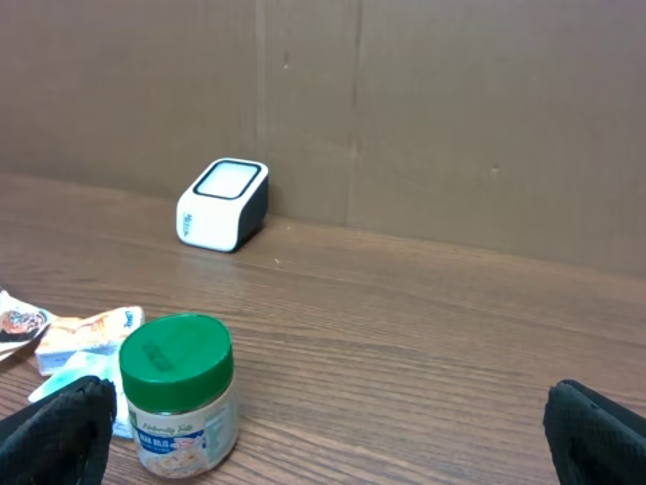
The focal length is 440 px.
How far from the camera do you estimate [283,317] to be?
1.439 feet

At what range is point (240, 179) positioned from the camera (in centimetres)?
58.4

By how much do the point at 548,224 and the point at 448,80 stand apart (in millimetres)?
227

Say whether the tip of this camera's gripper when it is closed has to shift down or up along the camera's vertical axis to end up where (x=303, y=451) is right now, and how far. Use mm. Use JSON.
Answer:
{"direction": "down", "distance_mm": 109}

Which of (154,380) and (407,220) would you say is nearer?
(154,380)

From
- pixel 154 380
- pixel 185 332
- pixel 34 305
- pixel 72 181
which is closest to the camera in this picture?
pixel 154 380

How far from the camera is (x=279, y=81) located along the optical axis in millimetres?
603

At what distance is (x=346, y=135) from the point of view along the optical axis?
23.65 inches

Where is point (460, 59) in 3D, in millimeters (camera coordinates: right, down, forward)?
(167, -220, 519)

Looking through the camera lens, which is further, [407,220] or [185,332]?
[407,220]

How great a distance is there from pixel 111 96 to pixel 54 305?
40.9 cm

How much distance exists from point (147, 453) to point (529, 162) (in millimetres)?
509

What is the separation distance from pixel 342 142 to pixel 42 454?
56.5cm

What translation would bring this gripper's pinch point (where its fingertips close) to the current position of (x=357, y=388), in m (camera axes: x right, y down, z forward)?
(0.025, 0.084, 0.259)

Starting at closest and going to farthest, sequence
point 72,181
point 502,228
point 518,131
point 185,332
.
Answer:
point 185,332, point 518,131, point 502,228, point 72,181

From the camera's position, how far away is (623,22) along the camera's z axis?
45.2cm

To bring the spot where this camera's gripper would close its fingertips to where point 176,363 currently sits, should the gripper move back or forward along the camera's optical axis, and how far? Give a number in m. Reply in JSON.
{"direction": "forward", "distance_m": 0.159}

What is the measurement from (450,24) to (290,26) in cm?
20.4

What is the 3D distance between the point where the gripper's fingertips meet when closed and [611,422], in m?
0.051

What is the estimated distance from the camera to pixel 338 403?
1.110 ft

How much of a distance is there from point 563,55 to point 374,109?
0.228m

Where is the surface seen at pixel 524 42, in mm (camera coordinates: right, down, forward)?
(232, -230, 490)

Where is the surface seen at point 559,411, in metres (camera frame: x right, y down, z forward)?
(0.049, 0.035, 0.088)

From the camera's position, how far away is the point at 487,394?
0.351 metres

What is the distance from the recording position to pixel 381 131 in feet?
1.915

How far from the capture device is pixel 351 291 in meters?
0.489

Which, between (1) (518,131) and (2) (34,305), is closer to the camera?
(2) (34,305)
